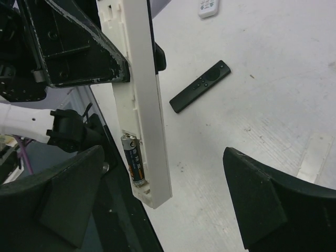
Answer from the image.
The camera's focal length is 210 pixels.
Prompt: What is the length of the slim black remote near (200, 86) at its widest or tallest, whichever is longer?
Response: 150 mm

Prompt: For this image, determine the depth of the white tabletop near (273, 63).
Response: 400 mm

Prompt: How far is it from the white tabletop near (273, 63) over to the slim black remote near (200, 86)?
Response: 150 mm

Prompt: How far is the slim black remote near (200, 86) from me, looking through this camera?
Response: 455 mm

